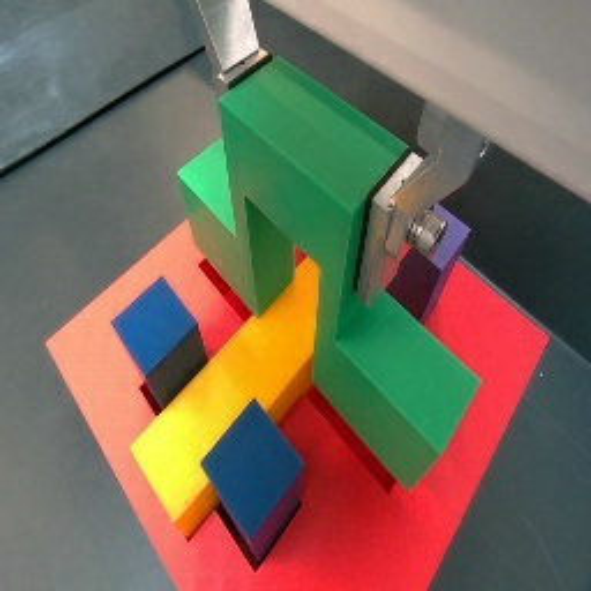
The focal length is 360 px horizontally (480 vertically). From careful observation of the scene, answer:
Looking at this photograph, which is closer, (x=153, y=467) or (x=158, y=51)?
(x=153, y=467)

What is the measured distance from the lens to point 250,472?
0.466ft

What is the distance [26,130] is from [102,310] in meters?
0.246

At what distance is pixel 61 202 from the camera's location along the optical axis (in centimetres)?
35.4

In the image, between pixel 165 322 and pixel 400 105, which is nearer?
pixel 165 322

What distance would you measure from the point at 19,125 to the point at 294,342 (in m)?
0.366

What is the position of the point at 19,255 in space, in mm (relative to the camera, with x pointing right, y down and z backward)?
(-246, -27, -326)

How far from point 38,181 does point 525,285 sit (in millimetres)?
465

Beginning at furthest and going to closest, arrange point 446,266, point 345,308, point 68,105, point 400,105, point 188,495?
point 68,105 → point 400,105 → point 446,266 → point 188,495 → point 345,308

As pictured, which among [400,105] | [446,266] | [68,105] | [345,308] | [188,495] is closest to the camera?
[345,308]

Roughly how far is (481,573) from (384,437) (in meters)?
0.132

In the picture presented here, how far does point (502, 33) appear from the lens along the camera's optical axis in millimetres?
59

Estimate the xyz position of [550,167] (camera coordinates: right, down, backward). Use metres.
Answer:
(0.046, -0.017, -0.063)

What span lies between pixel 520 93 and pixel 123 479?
209 millimetres

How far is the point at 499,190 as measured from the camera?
0.915 feet

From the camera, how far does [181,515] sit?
0.529 feet

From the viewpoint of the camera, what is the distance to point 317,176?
11.0 centimetres

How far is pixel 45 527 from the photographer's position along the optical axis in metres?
0.231

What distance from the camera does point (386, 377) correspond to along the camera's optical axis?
14.1 centimetres

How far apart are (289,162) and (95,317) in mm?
180

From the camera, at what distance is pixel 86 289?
0.309 meters

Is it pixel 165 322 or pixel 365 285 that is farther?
pixel 165 322

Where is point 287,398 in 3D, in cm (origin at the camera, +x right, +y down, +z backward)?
(-0.1, 4.2, -19.6)
